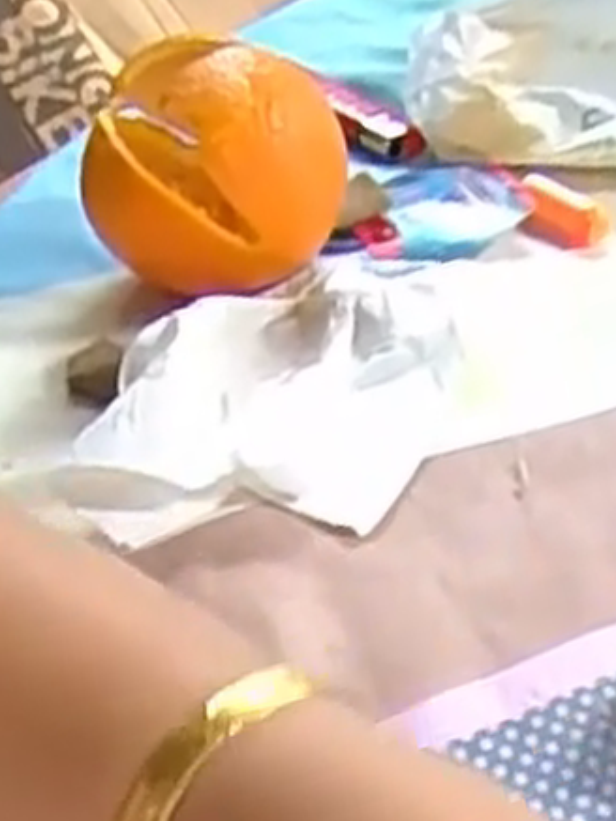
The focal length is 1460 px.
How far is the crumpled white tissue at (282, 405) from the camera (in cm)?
39.2
